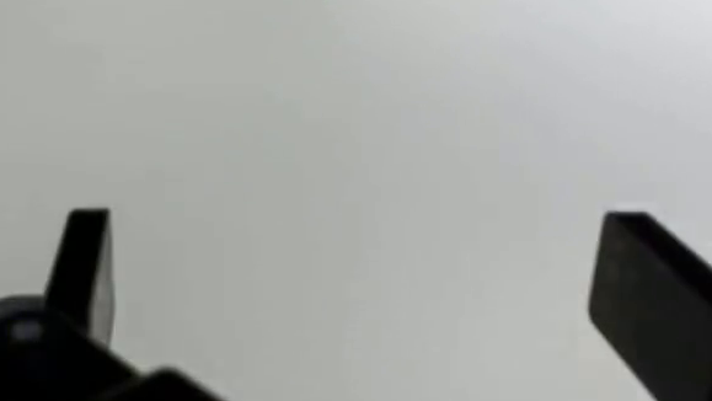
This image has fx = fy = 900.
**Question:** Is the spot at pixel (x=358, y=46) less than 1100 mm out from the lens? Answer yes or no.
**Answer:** Yes

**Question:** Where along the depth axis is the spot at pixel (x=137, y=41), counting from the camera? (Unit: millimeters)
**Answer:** It's roughly 513 mm from the lens.

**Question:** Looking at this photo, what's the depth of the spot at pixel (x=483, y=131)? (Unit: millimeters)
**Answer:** Around 621 mm.

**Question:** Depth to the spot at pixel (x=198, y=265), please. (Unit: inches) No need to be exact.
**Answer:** Looks like 22 in.

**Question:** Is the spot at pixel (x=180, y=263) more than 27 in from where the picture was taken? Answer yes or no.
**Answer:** No

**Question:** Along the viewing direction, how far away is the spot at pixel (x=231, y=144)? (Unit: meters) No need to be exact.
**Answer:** Around 0.55 m.

